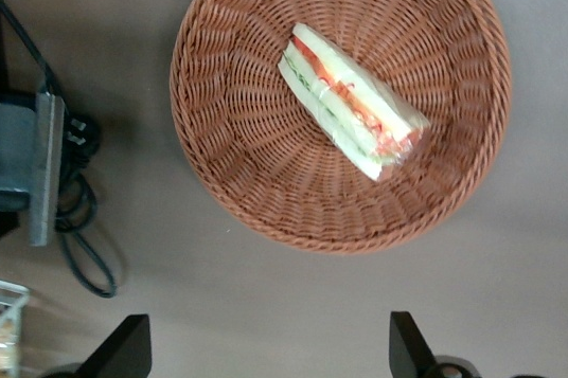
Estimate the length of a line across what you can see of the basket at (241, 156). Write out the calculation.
Real size ≈ 29.1 cm
Opposite edges: (170, 77), (509, 91)
Size in pixels = √((509 − 170)² + (91 − 77)²) = 339 px
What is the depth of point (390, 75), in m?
0.382
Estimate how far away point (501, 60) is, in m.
0.337
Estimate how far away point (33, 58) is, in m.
0.408
